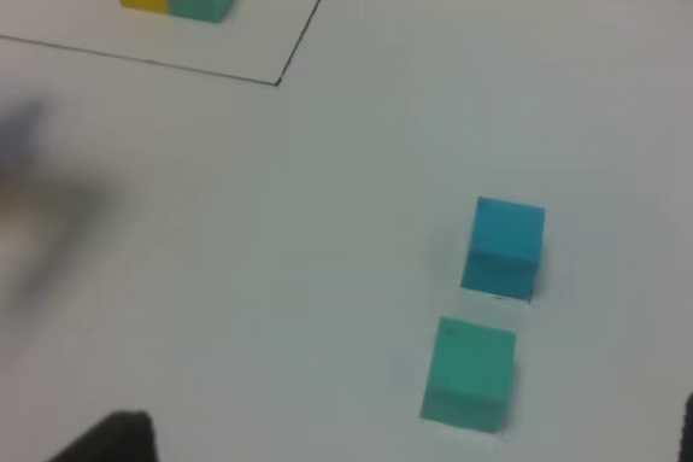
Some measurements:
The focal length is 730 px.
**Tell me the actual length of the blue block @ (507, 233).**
Approximately 53mm.

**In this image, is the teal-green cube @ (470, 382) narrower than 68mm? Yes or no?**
Yes.

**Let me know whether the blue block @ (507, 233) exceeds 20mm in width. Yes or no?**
Yes.

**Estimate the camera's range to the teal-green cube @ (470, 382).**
Approximately 347mm.

